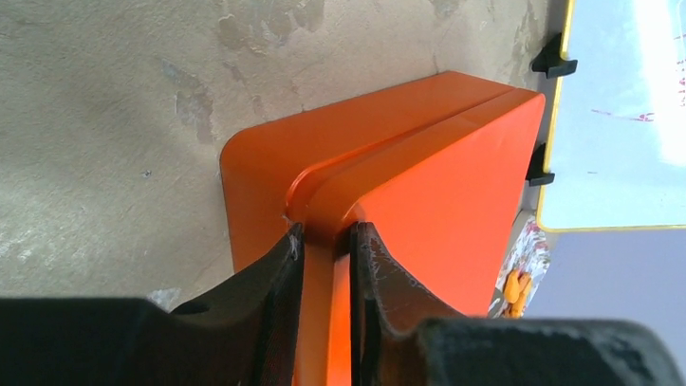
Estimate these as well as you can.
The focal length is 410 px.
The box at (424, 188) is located 2 inches from the end effector's fingertips.
